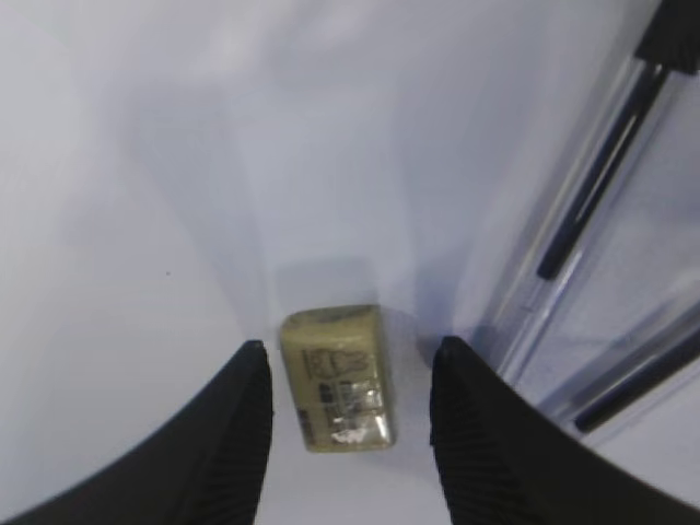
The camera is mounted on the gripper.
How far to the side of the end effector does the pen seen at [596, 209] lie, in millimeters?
51 right
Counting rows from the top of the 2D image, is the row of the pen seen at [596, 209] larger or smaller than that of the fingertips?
smaller
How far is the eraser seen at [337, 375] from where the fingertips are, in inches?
0.2
